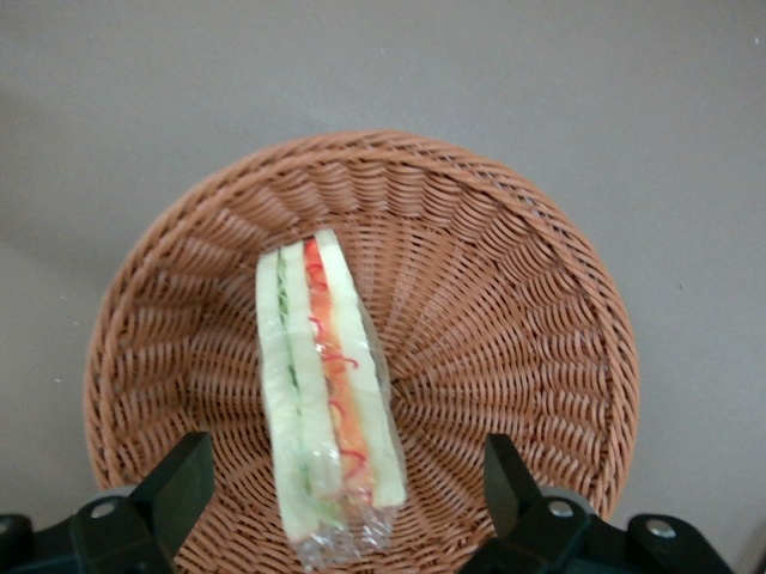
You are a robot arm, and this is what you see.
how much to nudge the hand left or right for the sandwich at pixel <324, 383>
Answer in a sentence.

The left/right gap between the gripper fingers and the sandwich at pixel <324, 383> measures 14 millimetres to the left.

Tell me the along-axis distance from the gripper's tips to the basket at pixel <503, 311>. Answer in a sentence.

The basket at pixel <503, 311> lies ahead of the gripper tips, along the gripper axis, by 125 millimetres.

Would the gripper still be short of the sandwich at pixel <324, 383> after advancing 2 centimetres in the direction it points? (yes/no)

Yes.

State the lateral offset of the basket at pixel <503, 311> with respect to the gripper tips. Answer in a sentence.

Compared with the fingertips, the basket at pixel <503, 311> sits off to the side by 84 millimetres to the right.

